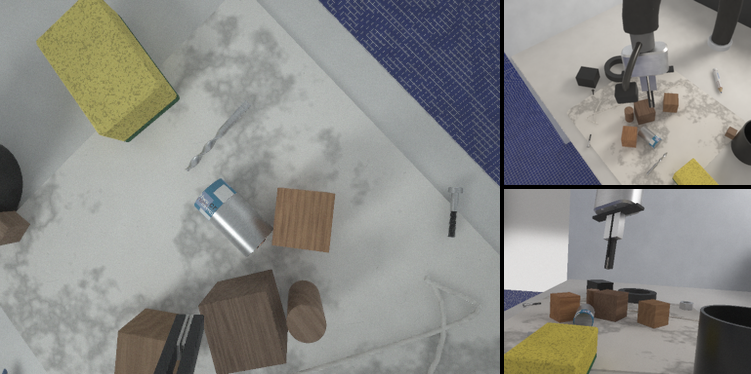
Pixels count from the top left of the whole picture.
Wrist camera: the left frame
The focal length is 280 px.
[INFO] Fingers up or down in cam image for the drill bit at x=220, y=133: up
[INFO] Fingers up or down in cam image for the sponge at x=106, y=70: up
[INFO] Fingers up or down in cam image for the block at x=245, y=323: down
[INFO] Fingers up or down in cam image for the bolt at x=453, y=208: up
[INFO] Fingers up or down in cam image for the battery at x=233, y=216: up
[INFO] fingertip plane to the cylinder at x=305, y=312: 3.7 cm
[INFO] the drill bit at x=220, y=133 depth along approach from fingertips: 12.2 cm
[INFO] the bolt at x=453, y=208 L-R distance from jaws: 18.8 cm to the right
